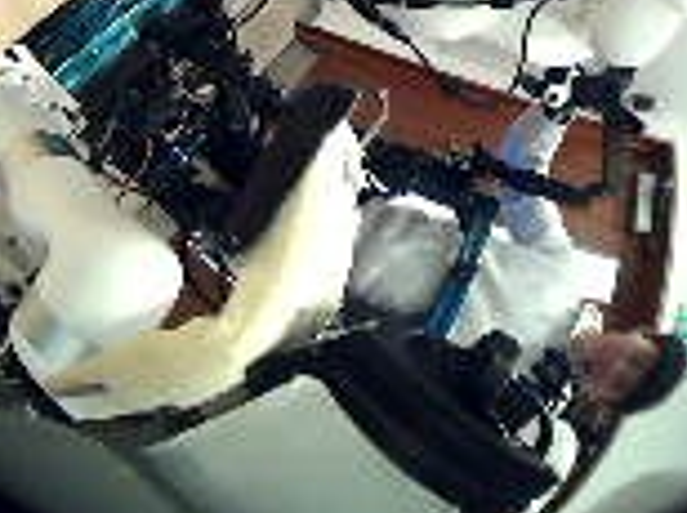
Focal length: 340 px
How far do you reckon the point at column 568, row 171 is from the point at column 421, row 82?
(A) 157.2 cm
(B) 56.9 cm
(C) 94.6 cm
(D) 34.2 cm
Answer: (C) 94.6 cm
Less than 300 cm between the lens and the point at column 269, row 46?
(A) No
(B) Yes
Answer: (B) Yes
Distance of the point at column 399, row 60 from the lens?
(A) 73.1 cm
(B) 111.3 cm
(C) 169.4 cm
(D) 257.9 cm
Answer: (C) 169.4 cm
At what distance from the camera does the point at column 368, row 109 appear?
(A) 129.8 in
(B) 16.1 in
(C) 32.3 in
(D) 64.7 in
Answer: (D) 64.7 in
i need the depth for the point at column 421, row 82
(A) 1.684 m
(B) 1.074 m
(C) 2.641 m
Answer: (A) 1.684 m
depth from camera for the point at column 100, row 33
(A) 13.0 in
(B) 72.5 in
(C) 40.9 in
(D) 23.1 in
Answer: (A) 13.0 in
